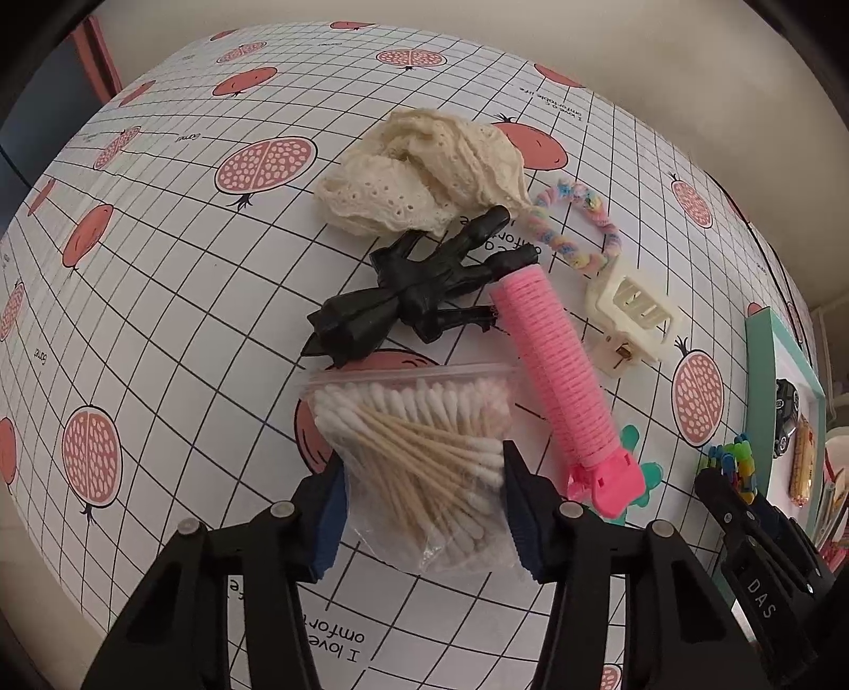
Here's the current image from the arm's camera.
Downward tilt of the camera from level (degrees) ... 71
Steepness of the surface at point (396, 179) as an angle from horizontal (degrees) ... 17
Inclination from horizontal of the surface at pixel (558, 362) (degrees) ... 17
